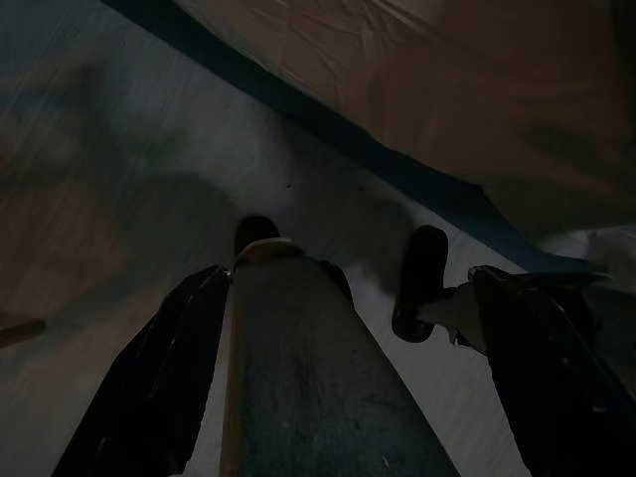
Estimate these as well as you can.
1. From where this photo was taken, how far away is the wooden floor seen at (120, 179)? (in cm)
55.1 cm
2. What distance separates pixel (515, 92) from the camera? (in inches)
8.7 in
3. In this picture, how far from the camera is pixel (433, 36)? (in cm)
21.8 cm
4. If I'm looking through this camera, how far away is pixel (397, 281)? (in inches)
24.5 in
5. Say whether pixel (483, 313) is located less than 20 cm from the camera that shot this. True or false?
true
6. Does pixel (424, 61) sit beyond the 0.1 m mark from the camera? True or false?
true
